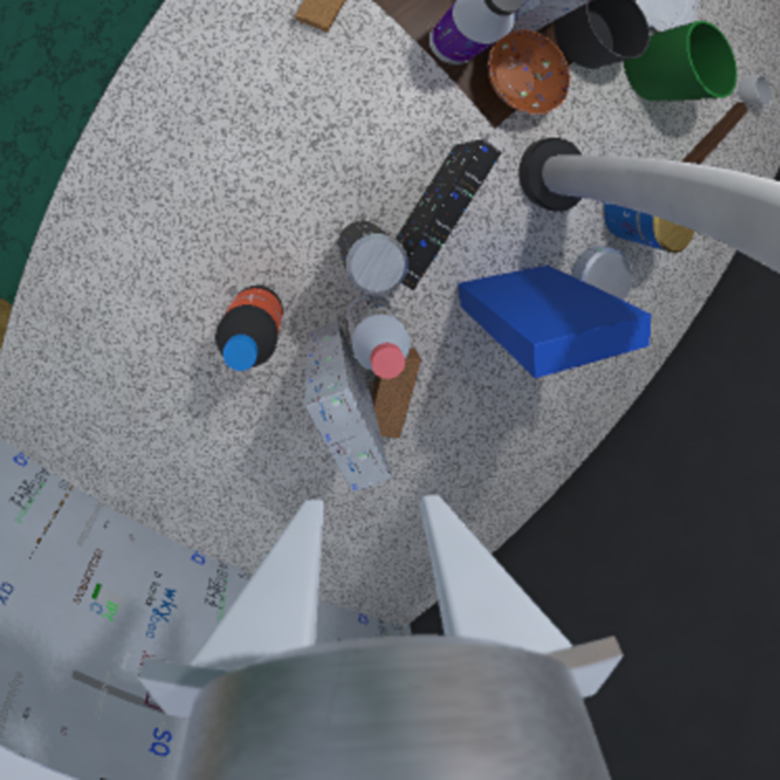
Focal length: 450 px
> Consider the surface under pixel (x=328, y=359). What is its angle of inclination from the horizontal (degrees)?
90
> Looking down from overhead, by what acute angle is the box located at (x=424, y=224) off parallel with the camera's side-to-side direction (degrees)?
57
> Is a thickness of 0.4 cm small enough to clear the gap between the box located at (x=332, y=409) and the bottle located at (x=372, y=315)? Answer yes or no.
yes
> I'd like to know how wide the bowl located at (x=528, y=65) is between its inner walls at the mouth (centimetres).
9.7
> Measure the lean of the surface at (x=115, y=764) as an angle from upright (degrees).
0
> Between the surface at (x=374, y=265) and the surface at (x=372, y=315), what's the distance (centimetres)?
7.9
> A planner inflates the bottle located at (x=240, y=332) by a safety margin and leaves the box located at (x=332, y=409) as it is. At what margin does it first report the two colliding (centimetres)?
3.4
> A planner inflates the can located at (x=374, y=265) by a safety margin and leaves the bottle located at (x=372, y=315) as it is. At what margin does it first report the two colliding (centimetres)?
3.3
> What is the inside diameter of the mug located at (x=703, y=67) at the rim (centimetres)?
8.8
